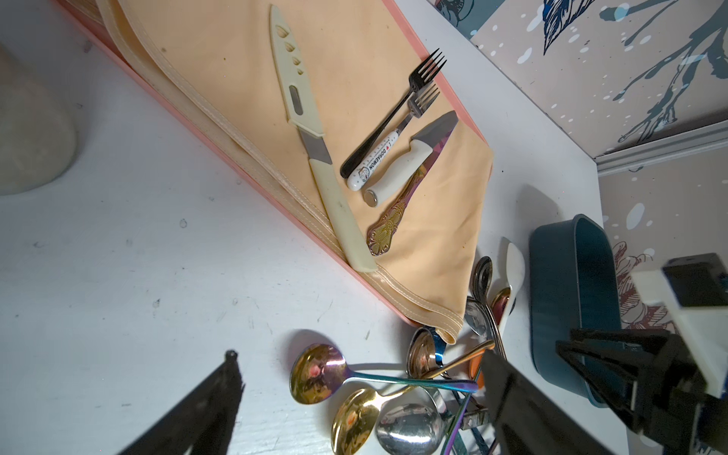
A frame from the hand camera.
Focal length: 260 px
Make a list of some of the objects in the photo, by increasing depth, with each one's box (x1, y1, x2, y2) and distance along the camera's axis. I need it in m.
iridescent ladle: [290, 344, 478, 404]; 0.186 m
orange cloth: [98, 0, 493, 343]; 0.189 m
gold ladle: [331, 340, 494, 455]; 0.198 m
cream knife: [270, 5, 378, 273]; 0.218 m
iridescent ladle: [407, 327, 489, 455]; 0.236 m
white handled knife: [363, 111, 458, 207]; 0.303 m
black fork: [340, 48, 447, 179]; 0.317 m
teal plastic container: [529, 214, 621, 407]; 0.343 m
white spoon: [498, 243, 526, 334]; 0.386 m

